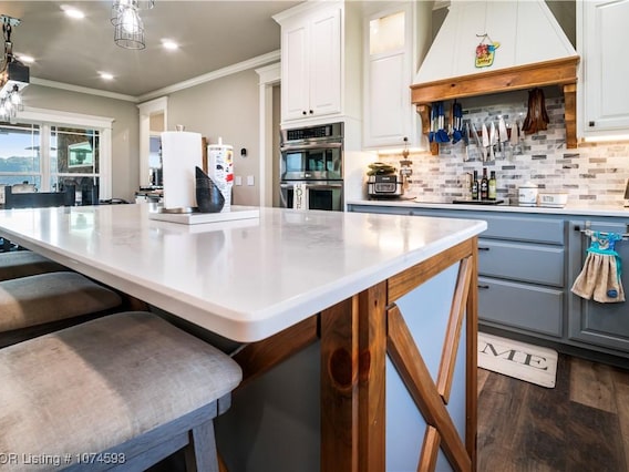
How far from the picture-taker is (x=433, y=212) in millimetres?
2795

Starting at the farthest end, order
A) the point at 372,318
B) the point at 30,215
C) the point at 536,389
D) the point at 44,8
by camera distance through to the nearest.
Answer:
the point at 44,8, the point at 536,389, the point at 30,215, the point at 372,318

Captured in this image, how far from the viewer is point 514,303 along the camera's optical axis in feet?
8.22

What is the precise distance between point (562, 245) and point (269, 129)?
3.22 metres

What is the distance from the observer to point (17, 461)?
0.44 m

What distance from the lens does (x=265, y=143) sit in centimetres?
438

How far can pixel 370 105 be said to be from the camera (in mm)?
3317

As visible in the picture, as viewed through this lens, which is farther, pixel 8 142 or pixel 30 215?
pixel 8 142

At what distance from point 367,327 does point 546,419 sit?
1.65 m

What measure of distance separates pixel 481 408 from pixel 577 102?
204 cm

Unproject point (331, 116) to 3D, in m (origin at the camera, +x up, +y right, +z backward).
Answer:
(1.04, 0.15, -3.22)

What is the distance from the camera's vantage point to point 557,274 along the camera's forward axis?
2339 mm

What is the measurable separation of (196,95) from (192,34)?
5.05 feet

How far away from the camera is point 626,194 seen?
2.37 meters

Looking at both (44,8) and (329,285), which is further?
(44,8)

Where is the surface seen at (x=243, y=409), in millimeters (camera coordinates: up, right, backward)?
(-415, -171, -880)

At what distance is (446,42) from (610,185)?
5.14ft

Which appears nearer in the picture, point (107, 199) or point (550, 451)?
point (550, 451)

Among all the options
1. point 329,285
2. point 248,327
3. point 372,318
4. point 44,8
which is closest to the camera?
point 248,327

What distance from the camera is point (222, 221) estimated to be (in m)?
1.24

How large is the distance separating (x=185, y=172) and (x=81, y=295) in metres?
0.52

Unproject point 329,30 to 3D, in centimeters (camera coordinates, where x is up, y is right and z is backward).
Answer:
(175, 12, -315)

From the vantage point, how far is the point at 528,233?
2.41 metres
